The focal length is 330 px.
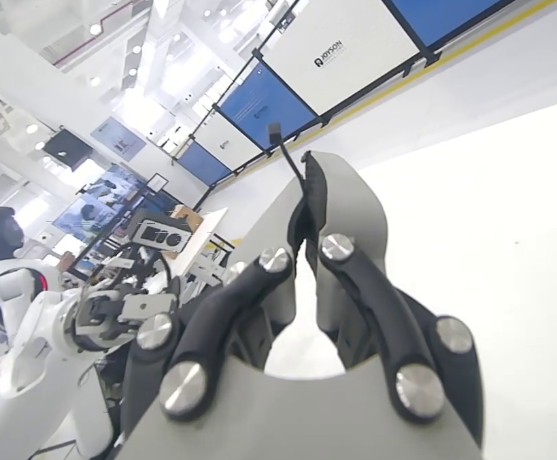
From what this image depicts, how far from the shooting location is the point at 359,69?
98.36 inches

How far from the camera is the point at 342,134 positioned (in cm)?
269.1

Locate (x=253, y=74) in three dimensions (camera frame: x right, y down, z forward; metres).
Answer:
(-0.240, -1.755, 3.203)

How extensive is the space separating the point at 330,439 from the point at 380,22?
8.882 feet

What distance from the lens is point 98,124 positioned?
4.788 m

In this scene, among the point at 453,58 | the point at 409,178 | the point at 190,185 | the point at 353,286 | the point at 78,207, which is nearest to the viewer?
the point at 353,286

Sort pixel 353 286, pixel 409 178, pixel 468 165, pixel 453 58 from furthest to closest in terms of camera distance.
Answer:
pixel 453 58 > pixel 409 178 > pixel 468 165 > pixel 353 286

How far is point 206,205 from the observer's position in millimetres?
5440

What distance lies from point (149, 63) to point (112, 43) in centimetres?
62.9

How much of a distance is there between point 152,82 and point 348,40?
4.570m

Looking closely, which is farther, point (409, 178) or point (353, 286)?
point (409, 178)

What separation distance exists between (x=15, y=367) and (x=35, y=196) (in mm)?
6189

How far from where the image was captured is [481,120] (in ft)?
4.630

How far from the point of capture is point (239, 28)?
522.0 centimetres

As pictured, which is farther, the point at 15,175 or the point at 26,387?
the point at 15,175

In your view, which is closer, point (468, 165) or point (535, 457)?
point (535, 457)

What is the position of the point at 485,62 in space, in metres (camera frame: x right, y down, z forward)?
(1.281, -1.021, 1.585)

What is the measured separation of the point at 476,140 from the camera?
45.0cm

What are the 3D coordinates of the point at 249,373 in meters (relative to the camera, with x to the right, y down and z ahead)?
(-0.004, 0.027, 0.067)

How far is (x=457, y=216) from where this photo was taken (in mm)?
404

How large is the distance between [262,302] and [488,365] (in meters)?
0.306

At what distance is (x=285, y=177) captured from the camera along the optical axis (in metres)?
3.227
